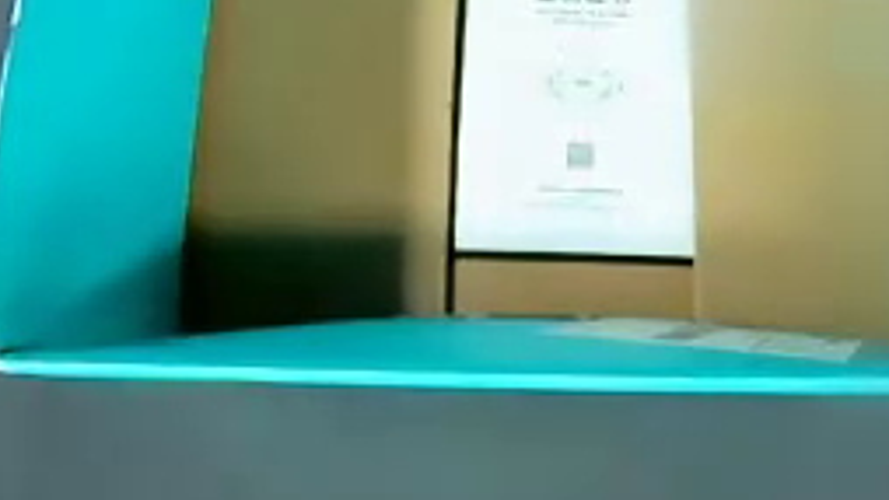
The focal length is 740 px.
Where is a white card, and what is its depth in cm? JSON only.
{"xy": [572, 92], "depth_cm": 34.7}
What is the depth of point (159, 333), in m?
0.314
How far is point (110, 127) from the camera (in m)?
0.260
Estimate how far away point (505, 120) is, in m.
0.347
